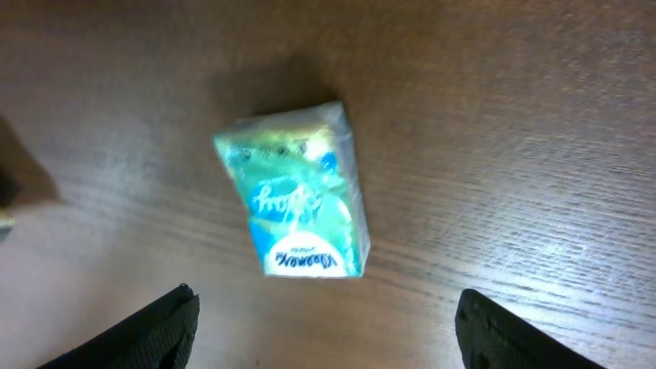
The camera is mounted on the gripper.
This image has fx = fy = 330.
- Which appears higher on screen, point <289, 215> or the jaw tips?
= point <289, 215>
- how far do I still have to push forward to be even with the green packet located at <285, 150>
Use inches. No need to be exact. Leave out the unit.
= 2
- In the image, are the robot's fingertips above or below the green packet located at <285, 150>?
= below
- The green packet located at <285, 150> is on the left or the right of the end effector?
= left
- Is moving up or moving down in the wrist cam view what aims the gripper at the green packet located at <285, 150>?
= up
